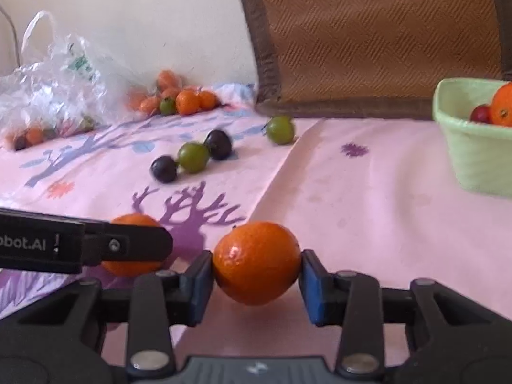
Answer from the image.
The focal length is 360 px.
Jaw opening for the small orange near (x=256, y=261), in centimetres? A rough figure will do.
The true width of the small orange near (x=256, y=261) is 3 centimetres.
